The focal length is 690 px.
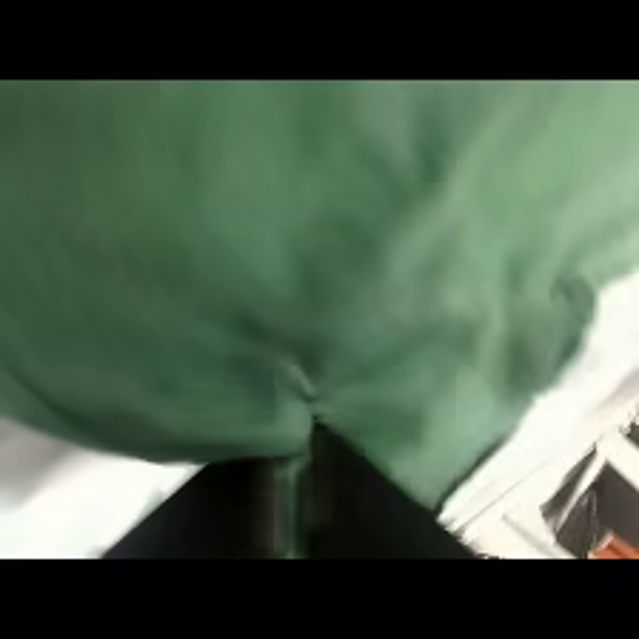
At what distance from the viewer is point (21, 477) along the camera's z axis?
0.395ft

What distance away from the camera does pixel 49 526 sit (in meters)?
0.132

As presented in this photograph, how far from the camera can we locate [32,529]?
129 millimetres
